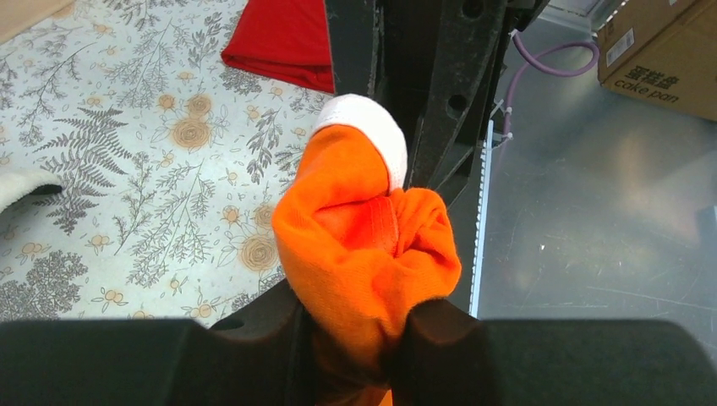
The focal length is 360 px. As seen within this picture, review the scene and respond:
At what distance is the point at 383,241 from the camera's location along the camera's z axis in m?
0.10

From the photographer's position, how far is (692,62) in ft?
1.61

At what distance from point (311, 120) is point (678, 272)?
20.04 inches

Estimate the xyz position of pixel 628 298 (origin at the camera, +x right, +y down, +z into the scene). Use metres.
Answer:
(0.324, 0.110, 0.434)

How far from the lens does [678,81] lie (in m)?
0.52

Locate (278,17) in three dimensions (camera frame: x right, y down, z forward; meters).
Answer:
(-0.111, -0.256, 0.488)

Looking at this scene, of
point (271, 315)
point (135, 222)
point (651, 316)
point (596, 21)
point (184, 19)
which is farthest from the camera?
point (596, 21)

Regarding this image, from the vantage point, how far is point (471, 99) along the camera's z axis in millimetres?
137

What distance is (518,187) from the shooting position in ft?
1.55

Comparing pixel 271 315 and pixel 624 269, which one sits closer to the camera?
pixel 271 315

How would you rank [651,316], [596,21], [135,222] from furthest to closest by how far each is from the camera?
[596,21] → [651,316] → [135,222]

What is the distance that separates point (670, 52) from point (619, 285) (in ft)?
1.06

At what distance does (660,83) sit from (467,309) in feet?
1.51

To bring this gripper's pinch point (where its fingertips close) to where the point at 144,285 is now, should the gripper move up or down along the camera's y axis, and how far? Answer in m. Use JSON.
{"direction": "down", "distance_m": 0.060}

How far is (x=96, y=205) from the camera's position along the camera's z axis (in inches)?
15.03

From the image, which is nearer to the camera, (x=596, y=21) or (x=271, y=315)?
(x=271, y=315)

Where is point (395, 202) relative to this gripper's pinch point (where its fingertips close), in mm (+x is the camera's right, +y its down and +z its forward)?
(13, -20, -33)

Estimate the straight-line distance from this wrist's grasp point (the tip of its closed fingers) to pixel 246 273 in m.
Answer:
0.26

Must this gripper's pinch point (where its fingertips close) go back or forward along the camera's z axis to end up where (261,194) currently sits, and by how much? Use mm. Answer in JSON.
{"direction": "forward", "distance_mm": 267}

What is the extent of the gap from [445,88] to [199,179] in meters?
0.35

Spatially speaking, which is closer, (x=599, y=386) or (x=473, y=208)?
(x=599, y=386)

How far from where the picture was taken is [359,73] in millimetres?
147

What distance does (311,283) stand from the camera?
8.7cm

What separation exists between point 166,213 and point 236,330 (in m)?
0.37

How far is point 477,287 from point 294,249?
1.186ft

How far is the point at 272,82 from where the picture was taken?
18.87 inches

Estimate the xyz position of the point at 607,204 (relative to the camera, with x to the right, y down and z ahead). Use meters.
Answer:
(0.333, -0.003, 0.485)
